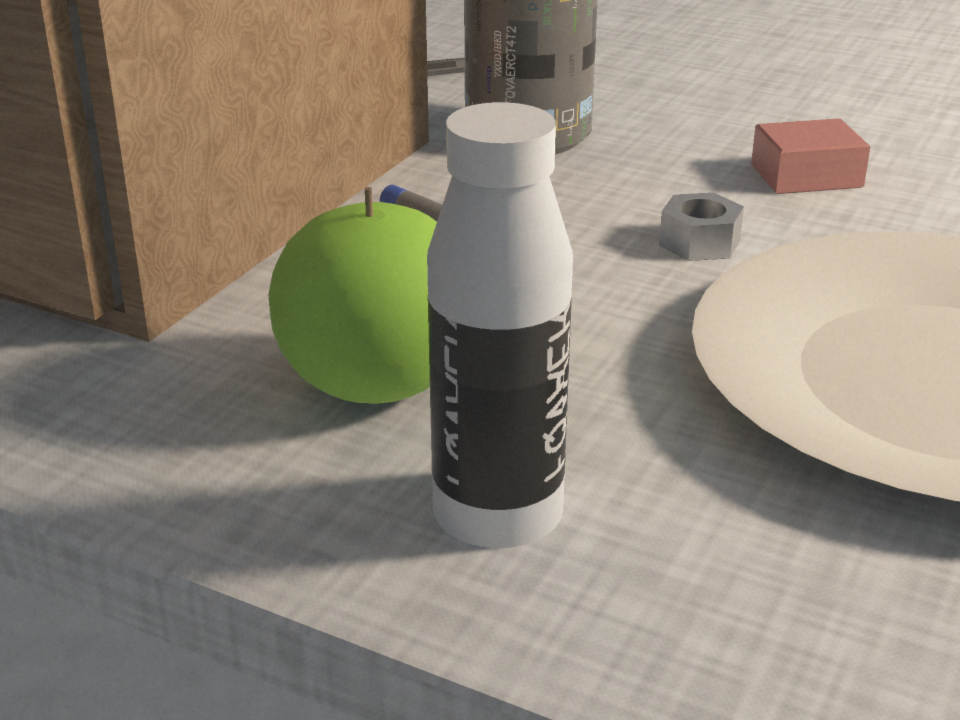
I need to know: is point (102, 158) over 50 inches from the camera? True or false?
False.
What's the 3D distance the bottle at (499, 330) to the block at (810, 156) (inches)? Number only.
12.2
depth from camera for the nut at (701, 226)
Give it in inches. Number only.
22.9
